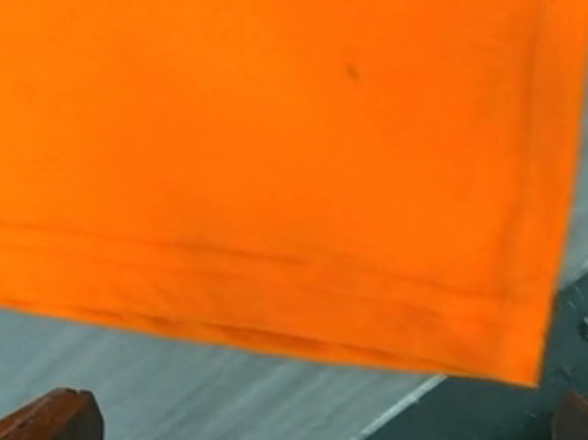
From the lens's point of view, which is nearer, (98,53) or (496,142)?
(496,142)

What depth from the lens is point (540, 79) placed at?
7.81 inches

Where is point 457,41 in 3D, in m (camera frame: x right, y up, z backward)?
(0.041, 0.044, -0.201)

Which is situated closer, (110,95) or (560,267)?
(560,267)

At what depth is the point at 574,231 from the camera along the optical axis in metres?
0.200

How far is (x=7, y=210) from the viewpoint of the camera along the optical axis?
0.777 ft

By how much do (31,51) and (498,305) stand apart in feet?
0.477

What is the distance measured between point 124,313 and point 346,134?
0.082 m

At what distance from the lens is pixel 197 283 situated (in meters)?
0.224

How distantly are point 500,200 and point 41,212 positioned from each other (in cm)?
12.9

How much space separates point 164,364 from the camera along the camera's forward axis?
0.761 feet

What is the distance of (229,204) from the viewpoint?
8.67 inches

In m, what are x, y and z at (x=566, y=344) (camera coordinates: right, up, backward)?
(0.077, -0.035, -0.218)

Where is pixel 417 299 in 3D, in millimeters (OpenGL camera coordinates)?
(33, -21, -208)

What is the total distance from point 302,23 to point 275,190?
4.3 centimetres

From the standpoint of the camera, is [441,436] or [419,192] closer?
[419,192]

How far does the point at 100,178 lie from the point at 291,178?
0.056m

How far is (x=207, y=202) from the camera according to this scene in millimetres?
222

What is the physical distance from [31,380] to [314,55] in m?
0.129

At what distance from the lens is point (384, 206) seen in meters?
0.210

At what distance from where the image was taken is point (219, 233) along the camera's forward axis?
0.726 feet
